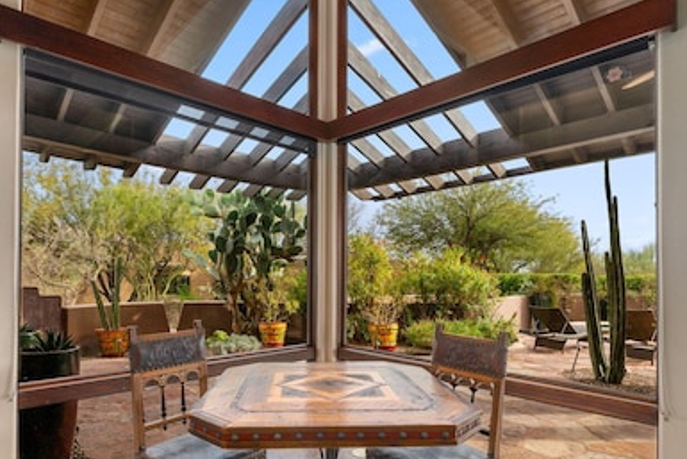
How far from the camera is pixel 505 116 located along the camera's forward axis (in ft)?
10.7

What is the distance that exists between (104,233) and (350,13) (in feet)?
8.87

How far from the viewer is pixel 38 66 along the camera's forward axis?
2.49 meters

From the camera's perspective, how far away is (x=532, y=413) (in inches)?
156

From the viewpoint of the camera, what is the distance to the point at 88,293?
2.80 metres

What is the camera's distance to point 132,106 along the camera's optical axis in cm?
297

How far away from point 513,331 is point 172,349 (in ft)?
7.32

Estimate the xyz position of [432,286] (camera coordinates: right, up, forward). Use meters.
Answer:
(0.70, -0.47, 3.65)

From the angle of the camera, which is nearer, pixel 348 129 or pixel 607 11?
pixel 607 11

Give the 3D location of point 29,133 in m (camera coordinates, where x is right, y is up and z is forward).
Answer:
(-1.69, 0.51, 2.42)

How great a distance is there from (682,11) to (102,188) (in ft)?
10.5

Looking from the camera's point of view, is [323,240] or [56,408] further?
[323,240]

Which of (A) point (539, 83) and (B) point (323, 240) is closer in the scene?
(A) point (539, 83)

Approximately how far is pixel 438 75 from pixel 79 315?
9.31 feet

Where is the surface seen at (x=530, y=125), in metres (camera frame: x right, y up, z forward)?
(1.23, 0.67, 3.18)

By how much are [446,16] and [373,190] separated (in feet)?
4.50

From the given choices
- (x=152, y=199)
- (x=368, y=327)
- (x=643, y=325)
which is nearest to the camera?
(x=643, y=325)

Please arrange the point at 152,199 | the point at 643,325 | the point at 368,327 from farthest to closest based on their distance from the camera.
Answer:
the point at 368,327
the point at 152,199
the point at 643,325

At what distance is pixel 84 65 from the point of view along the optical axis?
8.41 ft

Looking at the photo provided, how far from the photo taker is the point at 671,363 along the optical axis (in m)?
2.15

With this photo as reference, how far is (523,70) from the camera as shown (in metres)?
2.77

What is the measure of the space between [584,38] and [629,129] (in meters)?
0.55

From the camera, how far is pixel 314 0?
13.5 ft
